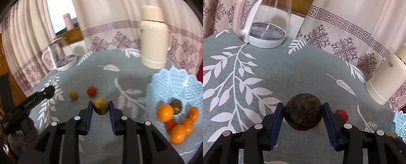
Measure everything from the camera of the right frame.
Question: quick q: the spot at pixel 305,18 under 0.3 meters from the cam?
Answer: Nope

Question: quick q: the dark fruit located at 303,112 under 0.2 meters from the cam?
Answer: Yep

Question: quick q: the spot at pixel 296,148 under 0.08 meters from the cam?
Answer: Nope

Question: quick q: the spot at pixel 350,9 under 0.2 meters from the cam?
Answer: Nope

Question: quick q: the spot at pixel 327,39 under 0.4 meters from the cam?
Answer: Nope

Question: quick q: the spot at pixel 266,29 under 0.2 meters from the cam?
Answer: Nope

